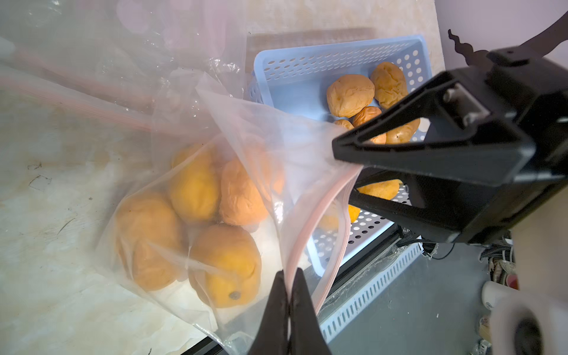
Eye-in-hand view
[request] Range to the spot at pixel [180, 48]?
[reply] It's about 24.4 cm away.
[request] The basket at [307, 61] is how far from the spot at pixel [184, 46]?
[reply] About 15.6 cm.
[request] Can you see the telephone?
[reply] No
